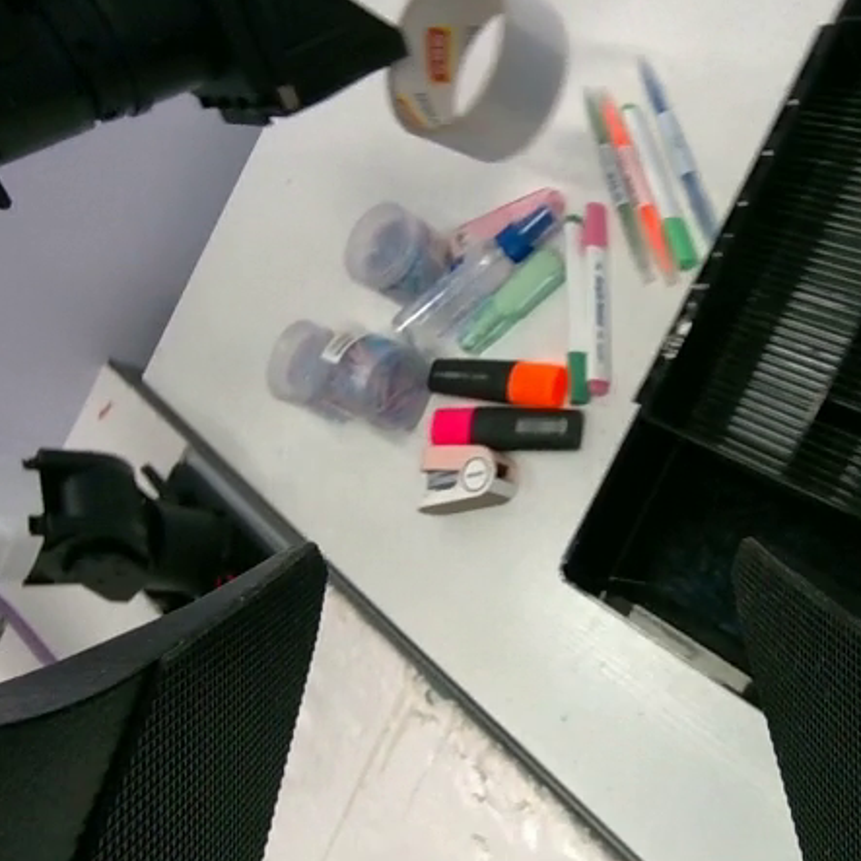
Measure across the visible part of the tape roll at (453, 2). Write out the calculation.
Actual span ≈ 8.4 cm
Edges: (401, 30), (561, 93)
Span in the image = sqrt((561 - 401)^2 + (93 - 30)^2) = 172 px
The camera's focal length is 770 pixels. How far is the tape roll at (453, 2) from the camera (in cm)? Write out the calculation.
Distance = focal length * actual span / span in the image = 770 * 8.4 / 172 = 37.6 cm
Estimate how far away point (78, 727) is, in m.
0.070
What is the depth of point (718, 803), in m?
0.358
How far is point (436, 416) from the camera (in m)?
0.490
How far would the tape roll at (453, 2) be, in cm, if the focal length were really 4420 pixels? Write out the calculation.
Distance = focal length * actual span / span in the image = 4420 * 8.4 / 172 = 215.9 cm
